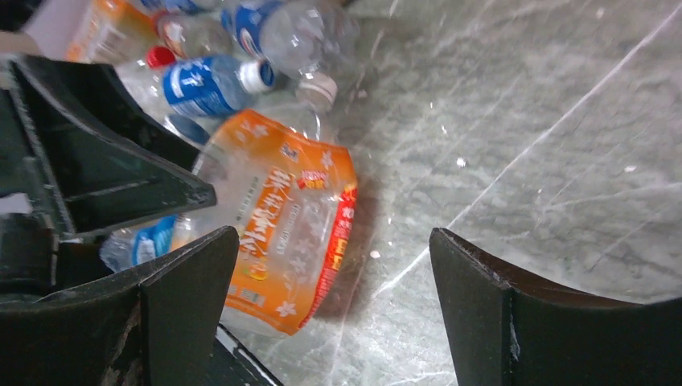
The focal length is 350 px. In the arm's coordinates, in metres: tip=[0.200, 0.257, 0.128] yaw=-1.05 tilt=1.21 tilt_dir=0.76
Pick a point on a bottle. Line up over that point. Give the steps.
Bottle: pixel (299, 32)
Spot straight below the gripper: (431, 256)
Error right in the picture ~ -0.077 m
Error up in the picture ~ 0.180 m
Picture right, in the arm's axes = (cos(yaw), sin(yaw)) = (cos(-1.05), sin(-1.05)) = (0.498, -0.867)
Picture up, in the arm's axes = (-sin(yaw), cos(yaw)) = (0.867, 0.498)
Move = error right * picture right + error up * picture up = -0.077 * (0.498, -0.867) + 0.180 * (0.867, 0.498) = (0.118, 0.156) m
Target = tip + move = (0.200, 0.257) + (0.118, 0.156) = (0.318, 0.413) m
Length of the move = sqrt(0.118**2 + 0.156**2) = 0.196 m
Lined up before moving (within 0.02 m)? 0.196 >= 0.02, so no
